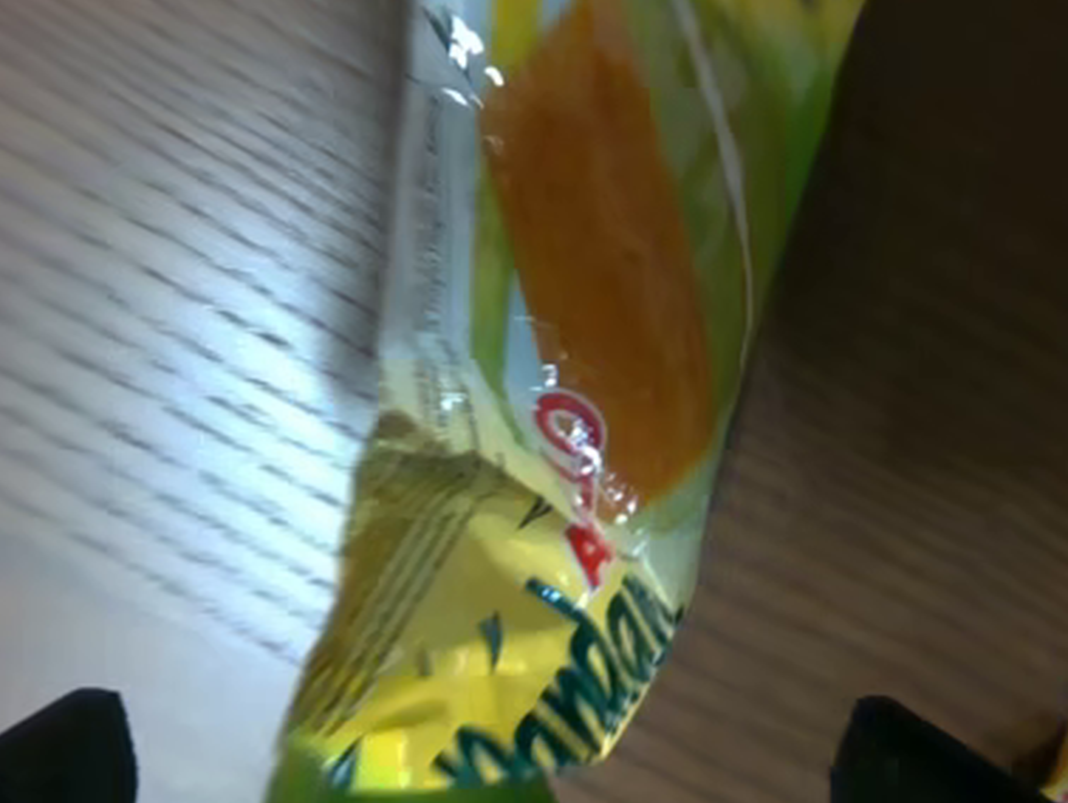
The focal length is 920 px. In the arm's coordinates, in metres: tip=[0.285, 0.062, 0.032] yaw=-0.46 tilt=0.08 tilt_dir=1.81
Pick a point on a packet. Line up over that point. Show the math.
Packet: at (634, 29)
Going straight down, the gripper lands at: (474, 648)
Offset right in the image ≈ 0.013 m
Offset up in the image ≈ 0.068 m
Image right, in the arm's axes = (cos(yaw), sin(yaw)) = (cos(-0.46), sin(-0.46)) = (0.896, -0.444)
Image up, in the arm's axes = (-sin(yaw), cos(yaw)) = (0.444, 0.896)
Move = offset right * image right + offset up * image up = 0.013 * (0.896, -0.444) + 0.068 * (0.444, 0.896) = (0.042, 0.055) m
Target = tip + move = (0.285, 0.062) + (0.042, 0.055) = (0.327, 0.117) m
Length of the move = sqrt(0.042^2 + 0.055^2) = 0.069 m
Lined up before moving (within 0.02 m)? 0.069 >= 0.02, so no
